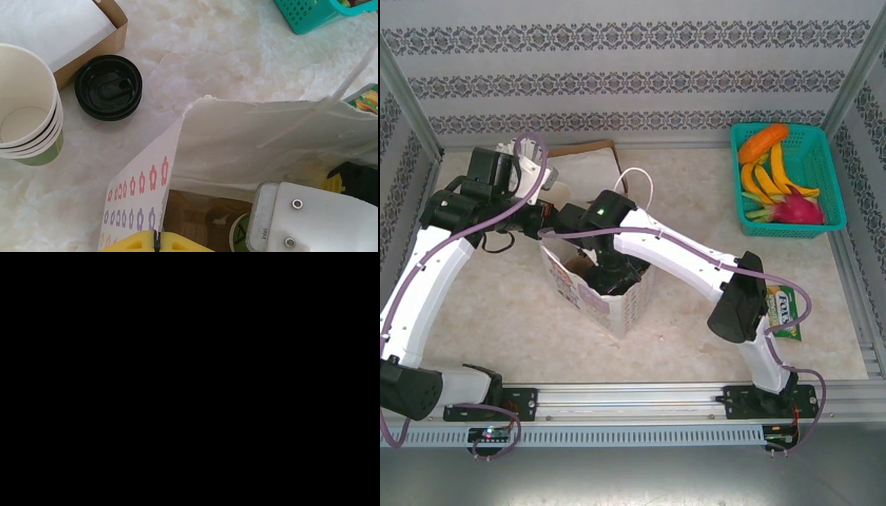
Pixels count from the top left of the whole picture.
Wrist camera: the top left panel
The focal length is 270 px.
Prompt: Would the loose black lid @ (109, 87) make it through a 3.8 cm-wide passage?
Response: no

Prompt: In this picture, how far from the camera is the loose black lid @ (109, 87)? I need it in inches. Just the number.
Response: 14.8

